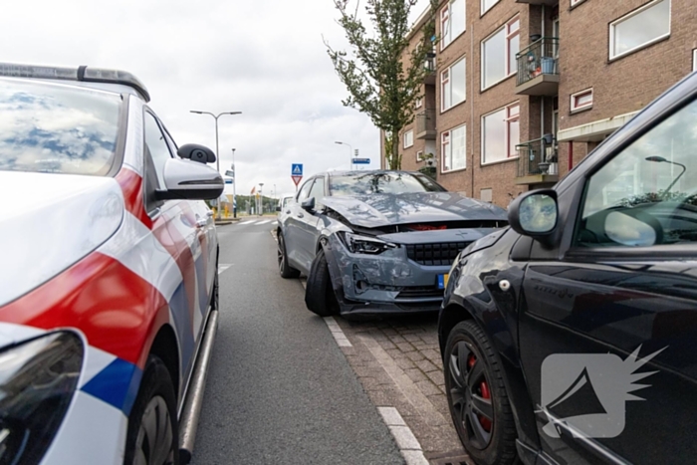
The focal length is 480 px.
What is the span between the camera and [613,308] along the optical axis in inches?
56.2

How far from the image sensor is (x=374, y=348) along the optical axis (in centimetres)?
417

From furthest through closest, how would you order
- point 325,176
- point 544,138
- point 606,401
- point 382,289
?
point 544,138
point 325,176
point 382,289
point 606,401

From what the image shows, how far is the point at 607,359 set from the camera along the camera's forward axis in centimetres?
145

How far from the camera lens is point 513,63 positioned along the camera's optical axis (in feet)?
62.2

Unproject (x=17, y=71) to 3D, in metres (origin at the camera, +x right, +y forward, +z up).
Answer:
(-2.08, 3.01, 1.01)

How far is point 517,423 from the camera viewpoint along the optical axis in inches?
76.9

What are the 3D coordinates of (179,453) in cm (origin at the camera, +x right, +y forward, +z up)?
(-63, 177, -82)

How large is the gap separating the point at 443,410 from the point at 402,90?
43.1 feet

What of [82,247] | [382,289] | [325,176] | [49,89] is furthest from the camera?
[325,176]

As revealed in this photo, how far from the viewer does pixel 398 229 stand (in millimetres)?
4348

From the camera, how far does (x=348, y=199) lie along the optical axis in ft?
17.3

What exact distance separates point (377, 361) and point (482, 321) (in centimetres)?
182

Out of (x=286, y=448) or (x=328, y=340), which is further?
(x=328, y=340)

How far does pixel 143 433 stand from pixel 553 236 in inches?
60.0

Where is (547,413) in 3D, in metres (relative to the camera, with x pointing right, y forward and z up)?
(0.73, 1.77, -0.67)

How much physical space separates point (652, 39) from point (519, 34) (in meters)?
6.34

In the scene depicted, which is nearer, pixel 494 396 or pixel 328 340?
pixel 494 396

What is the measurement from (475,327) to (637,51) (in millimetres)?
13813

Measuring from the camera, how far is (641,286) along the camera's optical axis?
4.44ft

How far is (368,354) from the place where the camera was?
402 centimetres

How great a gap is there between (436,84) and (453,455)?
25.7 metres

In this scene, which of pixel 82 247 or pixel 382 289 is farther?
pixel 382 289
